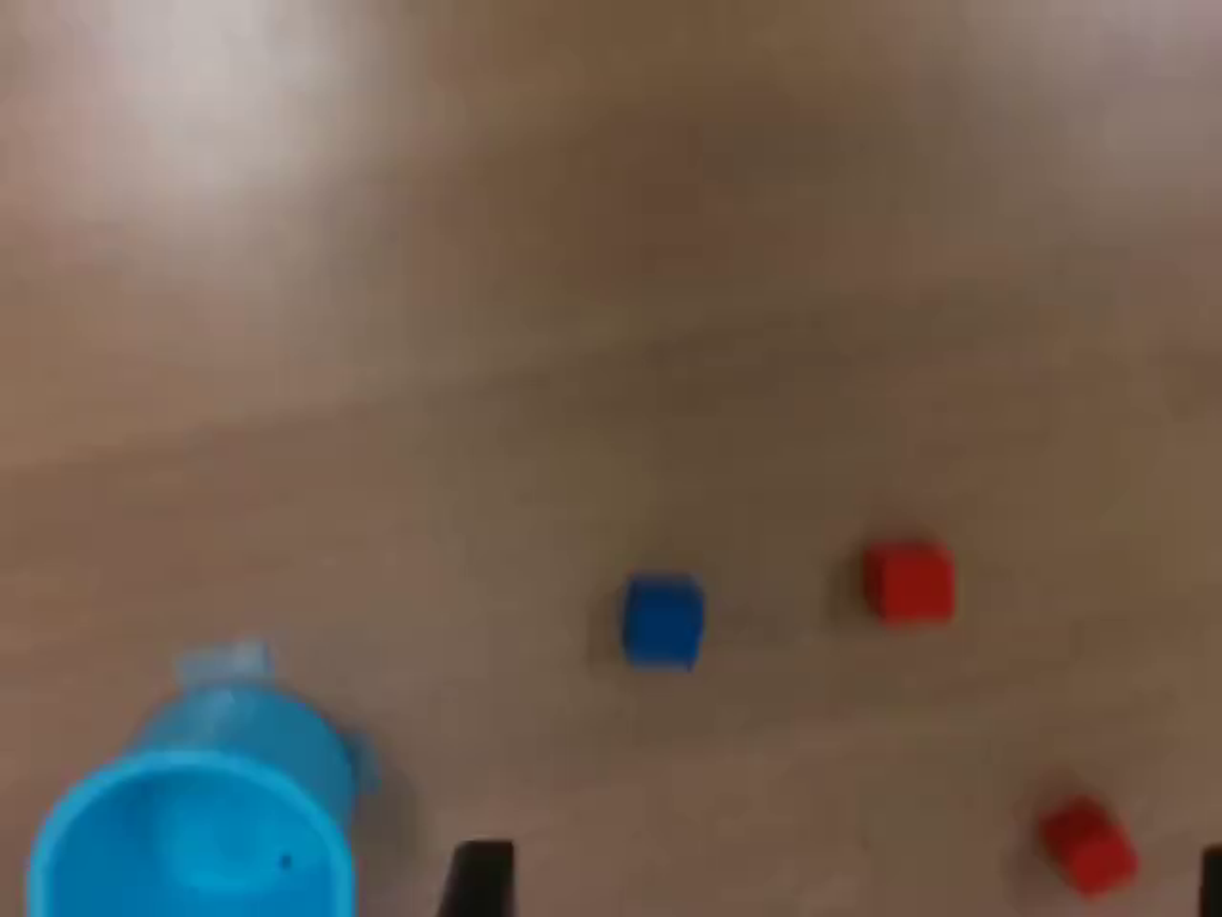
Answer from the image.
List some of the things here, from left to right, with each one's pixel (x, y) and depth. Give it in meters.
1. light blue cup: [239, 799], 0.436 m
2. blue cube: [663, 614], 0.415 m
3. red cube: [905, 583], 0.422 m
4. red cube: [1091, 851], 0.452 m

